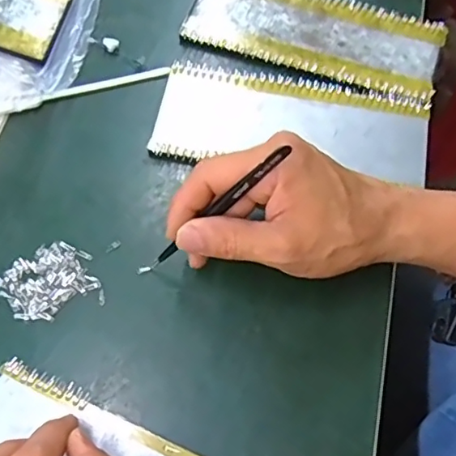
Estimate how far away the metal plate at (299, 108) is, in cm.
40.8
